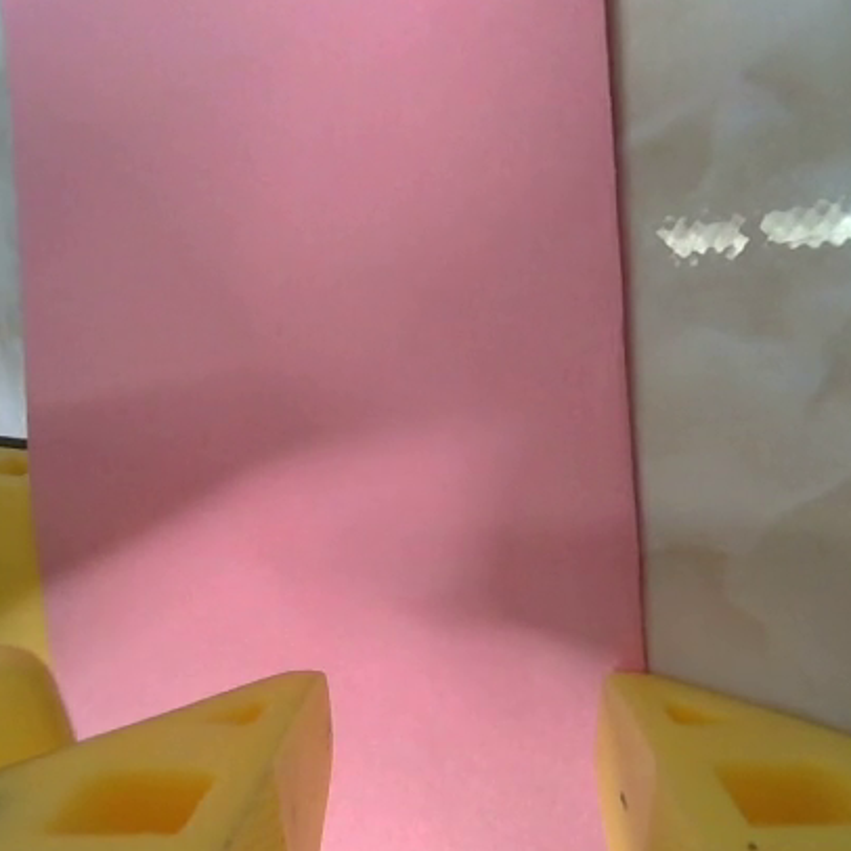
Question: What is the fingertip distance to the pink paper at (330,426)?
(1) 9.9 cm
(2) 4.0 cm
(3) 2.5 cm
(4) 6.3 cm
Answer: (2) 4.0 cm

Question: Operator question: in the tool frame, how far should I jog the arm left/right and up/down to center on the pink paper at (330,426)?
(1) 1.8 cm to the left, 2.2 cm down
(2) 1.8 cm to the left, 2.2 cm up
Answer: (2) 1.8 cm to the left, 2.2 cm up

